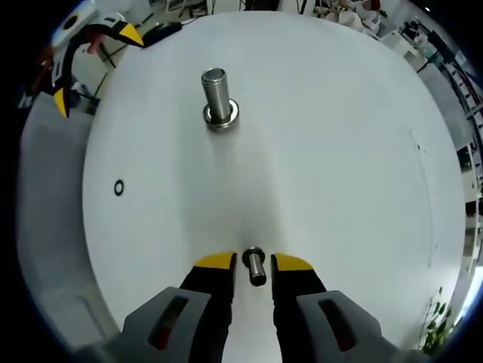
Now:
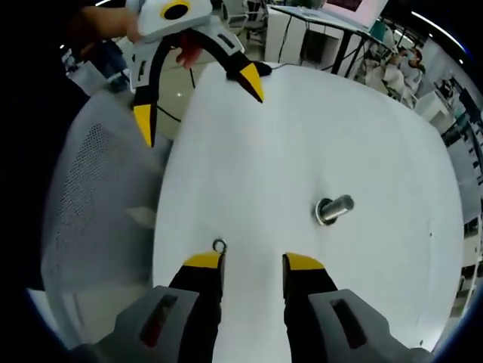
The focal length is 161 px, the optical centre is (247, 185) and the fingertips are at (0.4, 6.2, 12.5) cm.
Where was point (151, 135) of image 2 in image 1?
[66, 110]
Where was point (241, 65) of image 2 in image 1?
[120, 29]
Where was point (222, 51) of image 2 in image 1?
[105, 28]
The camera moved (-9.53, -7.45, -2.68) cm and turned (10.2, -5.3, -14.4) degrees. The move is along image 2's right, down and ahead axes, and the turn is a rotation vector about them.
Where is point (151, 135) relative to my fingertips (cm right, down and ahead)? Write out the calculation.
In image 1: (66, 110)
Lens distortion: too large to triangulate
Estimated depth ~ 14.4 cm
Right of the camera ~ -10.2 cm
Down from the camera ~ -5.3 cm
Offset = (right, down, depth) - fingertips = (-10.2, -5.3, 14.4) - (0.4, 6.2, 12.5) = (-10.6, -11.5, 1.9) cm
Between the fingers? no
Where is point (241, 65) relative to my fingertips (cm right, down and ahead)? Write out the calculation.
In image 1: (120, 29)
Lens distortion: too large to triangulate
Estimated depth ~ 14.9 cm
Right of the camera ~ -0.6 cm
Down from the camera ~ -13.9 cm
Offset = (right, down, depth) - fingertips = (-0.6, -13.9, 14.9) - (0.4, 6.2, 12.5) = (-1.0, -20.1, 2.4) cm
Between the fingers? no
